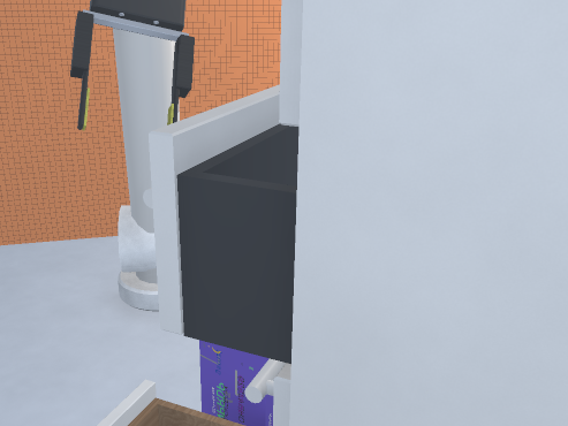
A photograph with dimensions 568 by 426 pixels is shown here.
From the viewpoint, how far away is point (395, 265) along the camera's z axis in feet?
0.76

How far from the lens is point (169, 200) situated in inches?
10.71

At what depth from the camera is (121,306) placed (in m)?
0.97

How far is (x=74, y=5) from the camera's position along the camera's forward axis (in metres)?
1.17

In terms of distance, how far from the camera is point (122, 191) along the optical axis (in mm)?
1317

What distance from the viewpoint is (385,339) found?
24.2 cm

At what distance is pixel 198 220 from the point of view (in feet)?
0.89

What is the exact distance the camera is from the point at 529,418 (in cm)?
22.9
